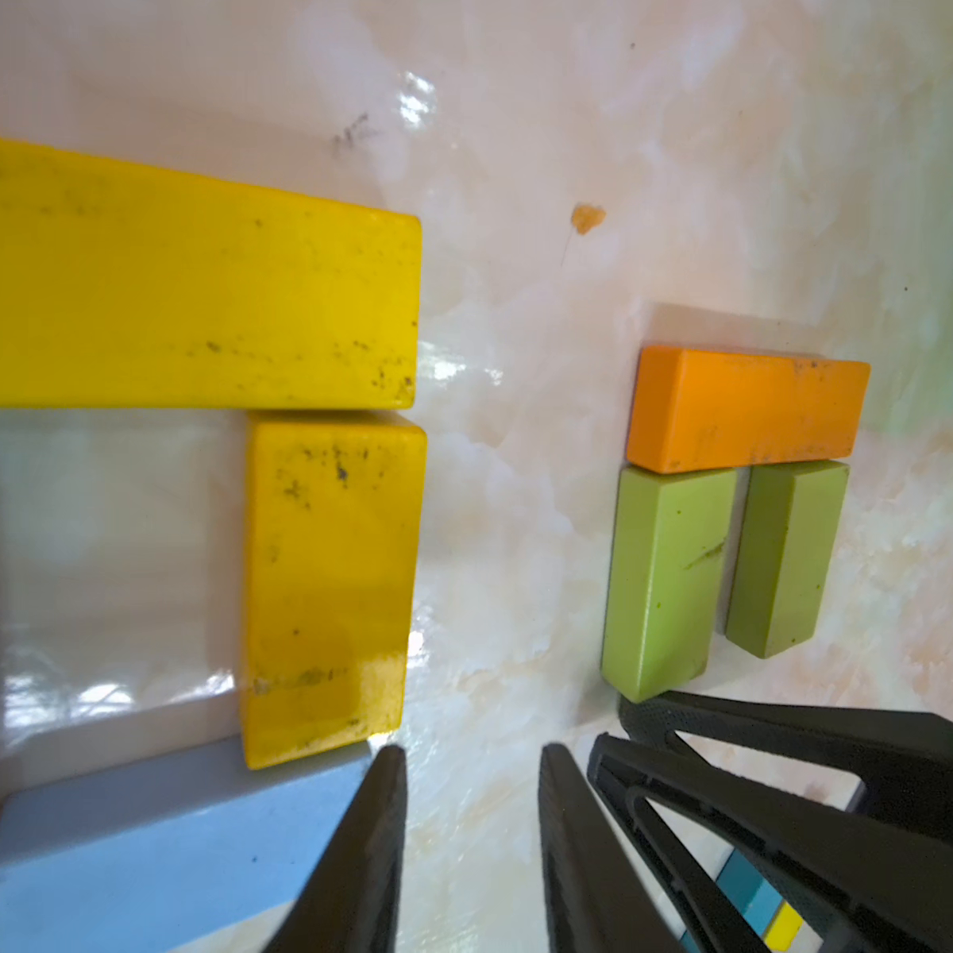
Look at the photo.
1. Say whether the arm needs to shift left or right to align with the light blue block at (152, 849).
left
